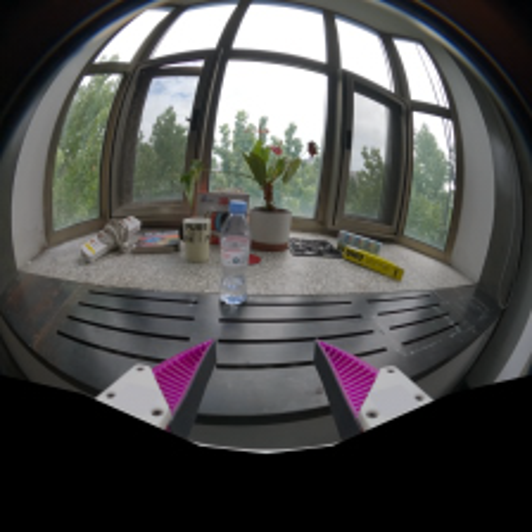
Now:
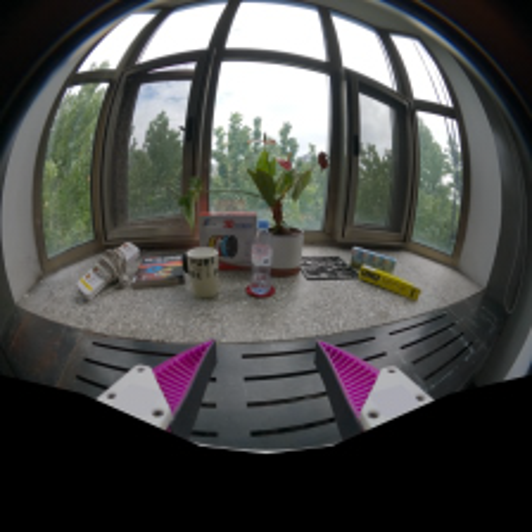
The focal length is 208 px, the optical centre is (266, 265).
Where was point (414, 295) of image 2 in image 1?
[397, 275]
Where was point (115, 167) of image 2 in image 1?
[124, 151]
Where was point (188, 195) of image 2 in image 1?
[189, 174]
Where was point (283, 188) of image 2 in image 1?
[275, 173]
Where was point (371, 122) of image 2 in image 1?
[365, 119]
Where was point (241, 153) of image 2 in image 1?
[240, 143]
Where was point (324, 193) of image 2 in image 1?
[316, 183]
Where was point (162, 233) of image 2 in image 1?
[163, 213]
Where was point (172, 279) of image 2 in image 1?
[168, 246]
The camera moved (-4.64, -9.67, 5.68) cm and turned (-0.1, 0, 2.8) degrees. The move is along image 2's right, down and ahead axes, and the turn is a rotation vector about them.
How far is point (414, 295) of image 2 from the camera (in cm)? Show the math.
Same point in image 1: (397, 275)
Lens distortion: too large to triangulate
Estimated depth ~ 60.4 cm
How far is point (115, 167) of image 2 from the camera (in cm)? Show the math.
Same point in image 1: (124, 151)
Lens distortion: too large to triangulate
Estimated depth ~ 78.2 cm
